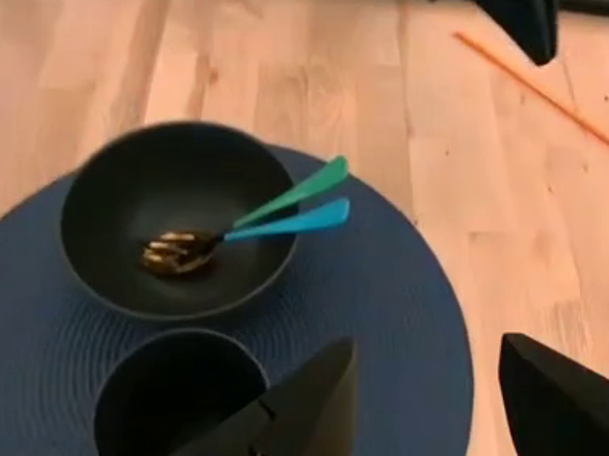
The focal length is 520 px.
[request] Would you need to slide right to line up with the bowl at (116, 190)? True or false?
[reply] False.
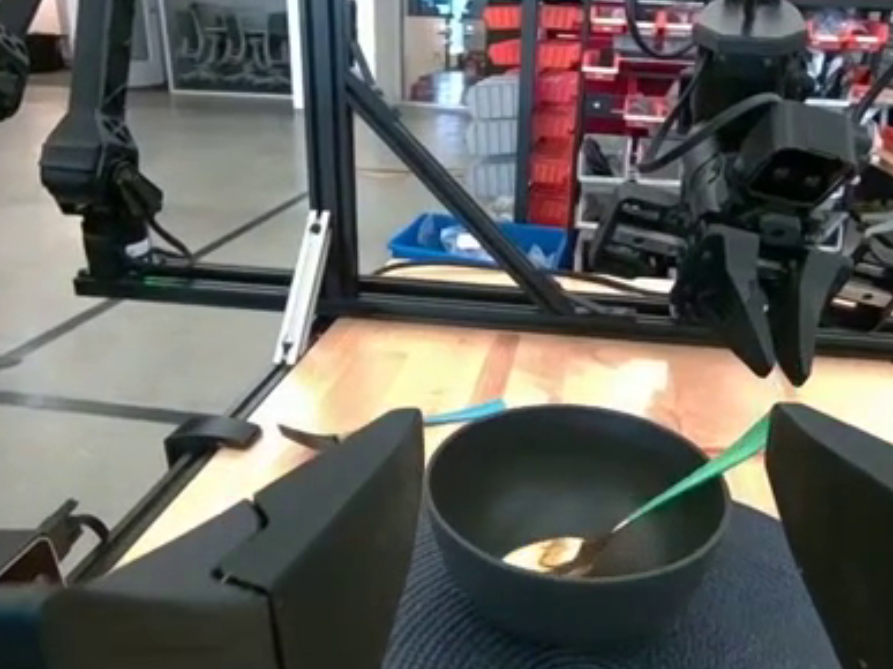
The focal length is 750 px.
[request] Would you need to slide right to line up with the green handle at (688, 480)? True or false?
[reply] True.
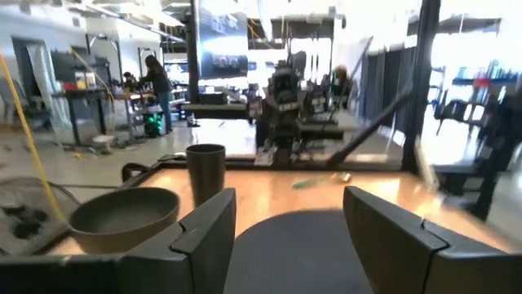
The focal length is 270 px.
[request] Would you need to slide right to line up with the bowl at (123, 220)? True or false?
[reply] False.
